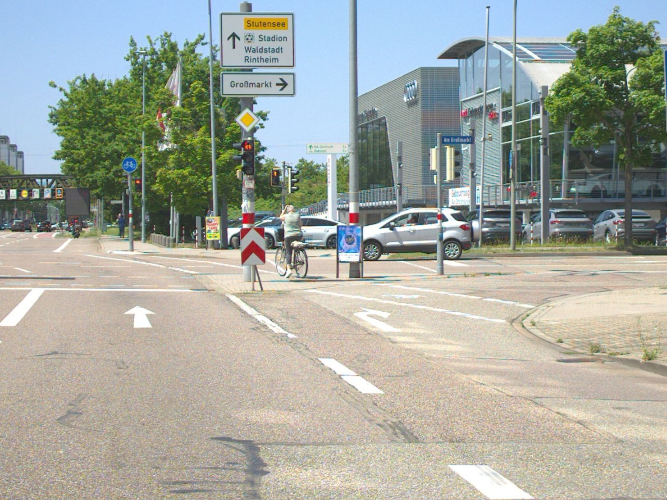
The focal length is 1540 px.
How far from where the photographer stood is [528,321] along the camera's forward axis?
23.5 meters

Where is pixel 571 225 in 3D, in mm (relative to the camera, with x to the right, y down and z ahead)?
(8938, -894, 57847)

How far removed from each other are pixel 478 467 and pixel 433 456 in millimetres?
509

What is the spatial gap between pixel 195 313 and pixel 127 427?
12.7 meters

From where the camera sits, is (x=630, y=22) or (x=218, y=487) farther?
(x=630, y=22)

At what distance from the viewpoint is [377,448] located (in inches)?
414

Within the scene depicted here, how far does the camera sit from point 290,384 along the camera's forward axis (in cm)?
1421

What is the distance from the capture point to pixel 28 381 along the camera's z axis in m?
14.3

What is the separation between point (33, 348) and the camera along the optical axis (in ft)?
58.1

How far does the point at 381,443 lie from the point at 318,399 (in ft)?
7.54

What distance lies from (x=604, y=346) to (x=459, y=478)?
10.4 m

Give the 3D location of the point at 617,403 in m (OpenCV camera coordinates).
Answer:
(2.47, 1.33, 13.38)

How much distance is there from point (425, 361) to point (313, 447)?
6266 millimetres

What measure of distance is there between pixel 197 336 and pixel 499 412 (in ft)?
25.0

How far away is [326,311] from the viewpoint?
24.8 metres

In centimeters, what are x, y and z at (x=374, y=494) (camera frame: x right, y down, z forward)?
(23, 137, 872)

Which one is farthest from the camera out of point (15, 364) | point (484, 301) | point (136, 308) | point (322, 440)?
point (484, 301)

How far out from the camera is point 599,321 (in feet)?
75.2

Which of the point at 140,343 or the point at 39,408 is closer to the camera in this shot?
the point at 39,408

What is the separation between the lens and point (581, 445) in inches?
423

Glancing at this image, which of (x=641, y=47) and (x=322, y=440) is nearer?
(x=322, y=440)

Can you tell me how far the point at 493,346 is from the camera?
768 inches

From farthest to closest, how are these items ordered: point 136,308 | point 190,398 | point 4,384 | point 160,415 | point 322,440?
1. point 136,308
2. point 4,384
3. point 190,398
4. point 160,415
5. point 322,440
